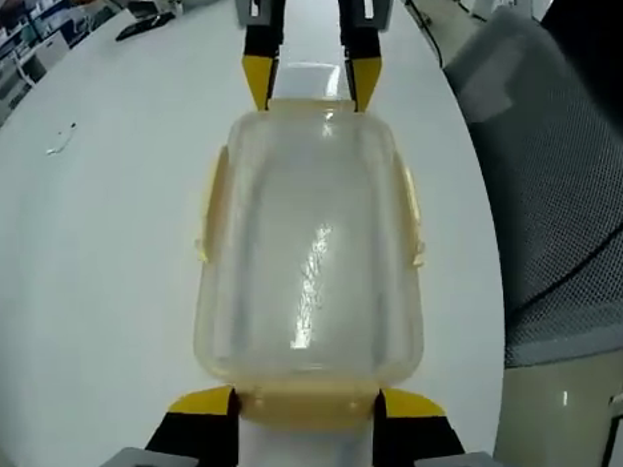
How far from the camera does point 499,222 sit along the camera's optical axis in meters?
0.267

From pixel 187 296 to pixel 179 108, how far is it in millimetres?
245

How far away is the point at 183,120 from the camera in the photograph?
29.4cm

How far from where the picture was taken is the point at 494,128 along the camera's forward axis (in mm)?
303

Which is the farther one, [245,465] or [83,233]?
[83,233]

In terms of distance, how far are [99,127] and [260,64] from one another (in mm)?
319

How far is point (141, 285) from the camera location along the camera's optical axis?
20.3 cm

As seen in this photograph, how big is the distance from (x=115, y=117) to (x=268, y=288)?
0.376 m

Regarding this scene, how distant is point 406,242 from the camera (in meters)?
0.140

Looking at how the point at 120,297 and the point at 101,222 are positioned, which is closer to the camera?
the point at 120,297

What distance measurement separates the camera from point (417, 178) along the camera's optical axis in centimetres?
25.5

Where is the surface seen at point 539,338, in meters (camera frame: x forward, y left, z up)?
(0.159, -0.185, -0.079)

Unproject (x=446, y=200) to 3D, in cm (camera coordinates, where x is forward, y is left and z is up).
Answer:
(24.5, -12.8, 3.4)

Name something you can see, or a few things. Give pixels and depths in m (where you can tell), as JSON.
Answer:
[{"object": "clear plastic container", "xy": [309, 250]}, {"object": "yellow end latch", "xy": [308, 410], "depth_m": 0.100}, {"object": "grey mesh chair", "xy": [578, 197]}, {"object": "white table", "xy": [72, 264], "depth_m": 0.211}]

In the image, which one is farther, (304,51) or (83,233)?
(304,51)

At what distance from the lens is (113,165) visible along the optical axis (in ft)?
0.874

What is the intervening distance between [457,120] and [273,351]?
0.340m

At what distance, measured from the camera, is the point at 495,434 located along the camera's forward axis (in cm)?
14.8
